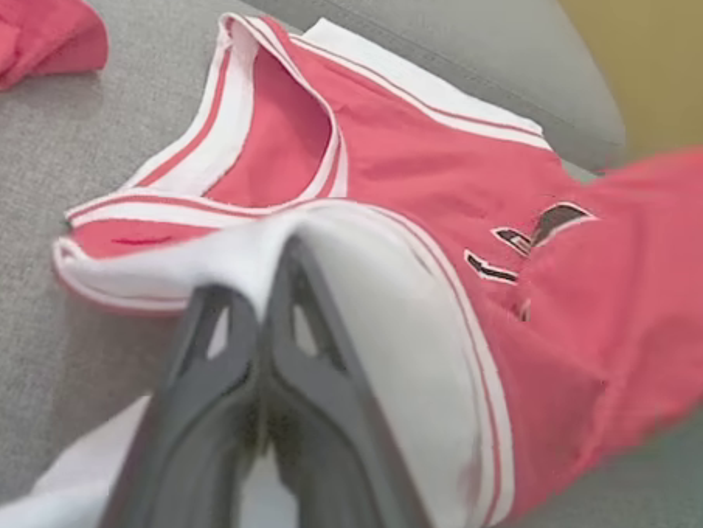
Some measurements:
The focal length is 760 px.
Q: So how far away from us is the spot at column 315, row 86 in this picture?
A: 13.3in
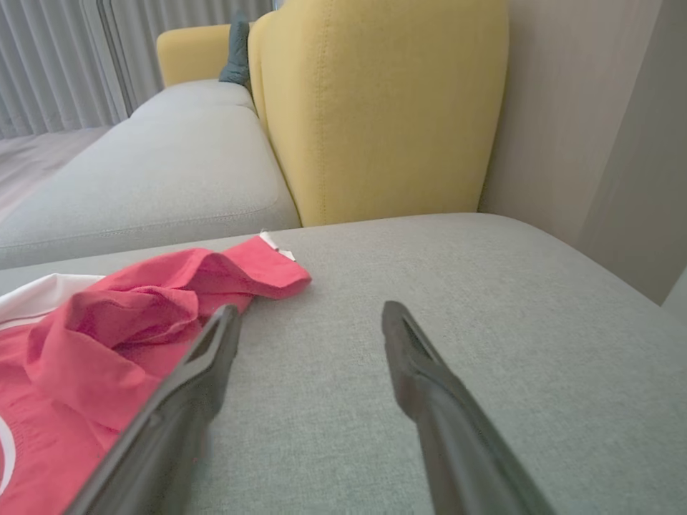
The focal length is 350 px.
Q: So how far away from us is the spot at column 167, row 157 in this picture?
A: 30.8in
